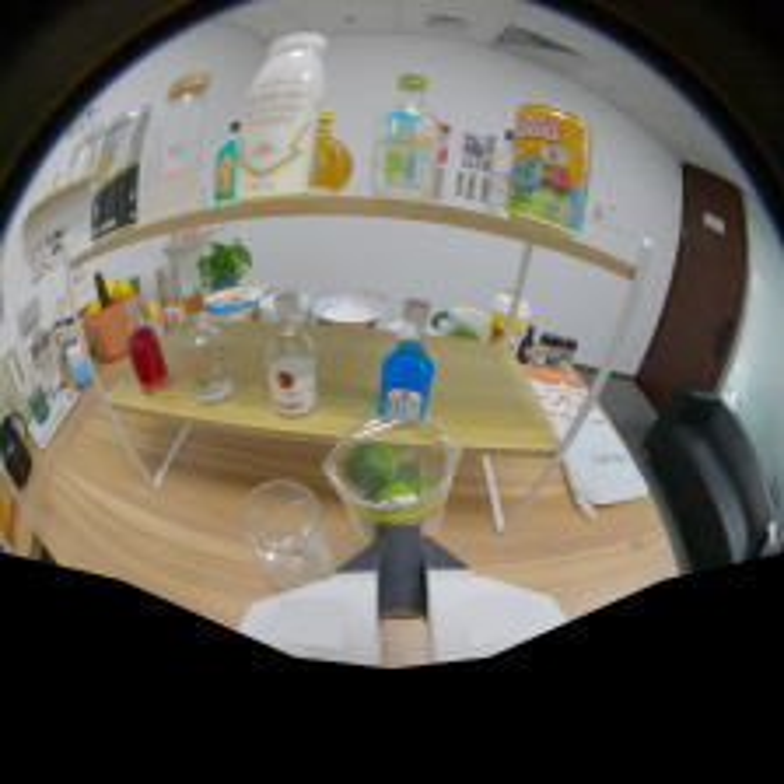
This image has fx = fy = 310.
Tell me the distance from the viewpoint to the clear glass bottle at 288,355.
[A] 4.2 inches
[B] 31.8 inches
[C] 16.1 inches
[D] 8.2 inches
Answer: [D]
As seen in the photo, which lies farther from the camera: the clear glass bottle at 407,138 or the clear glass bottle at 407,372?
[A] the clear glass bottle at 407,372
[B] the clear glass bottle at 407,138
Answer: [A]
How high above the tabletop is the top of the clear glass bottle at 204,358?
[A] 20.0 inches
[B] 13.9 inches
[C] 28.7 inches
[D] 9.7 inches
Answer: [D]
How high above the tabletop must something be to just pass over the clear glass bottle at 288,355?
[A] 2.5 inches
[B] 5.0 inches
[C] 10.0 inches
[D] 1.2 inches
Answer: [C]
